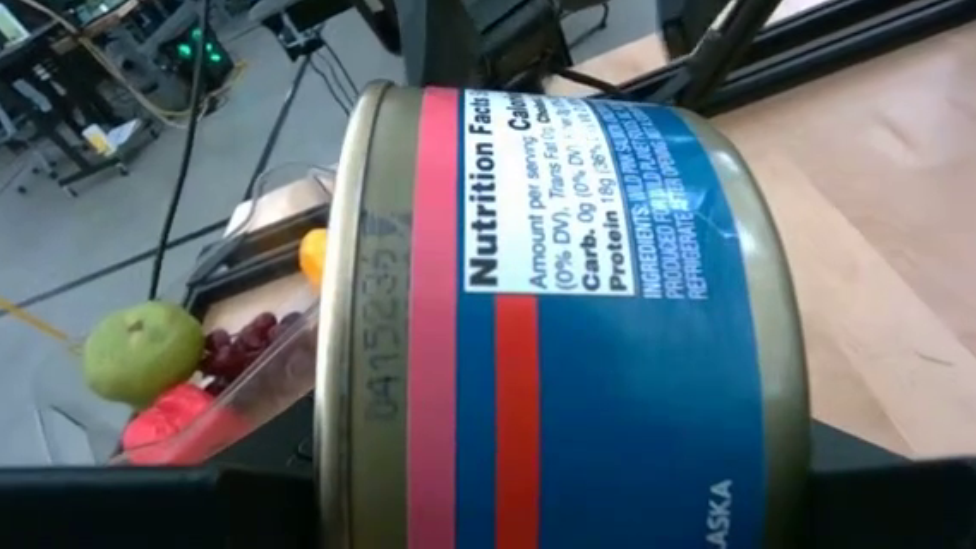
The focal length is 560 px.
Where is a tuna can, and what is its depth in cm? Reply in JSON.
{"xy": [561, 376], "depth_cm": 5.1}
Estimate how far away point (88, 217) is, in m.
3.472
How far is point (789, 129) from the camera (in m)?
0.406
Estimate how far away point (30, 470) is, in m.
0.035
